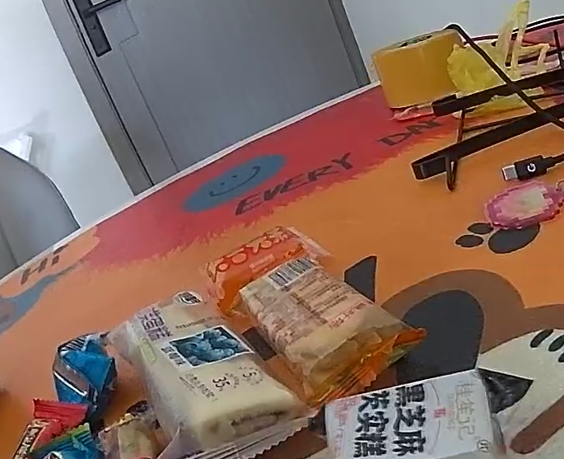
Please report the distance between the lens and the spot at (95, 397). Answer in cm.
The depth is 27 centimetres.
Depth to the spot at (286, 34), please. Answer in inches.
Maybe 78 inches.
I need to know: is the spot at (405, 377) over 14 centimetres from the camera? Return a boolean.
True
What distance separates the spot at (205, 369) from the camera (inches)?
About 9 inches from the camera.
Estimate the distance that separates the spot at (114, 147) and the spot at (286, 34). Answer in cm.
~66 centimetres
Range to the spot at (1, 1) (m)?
The spot at (1, 1) sits about 1.73 metres away.
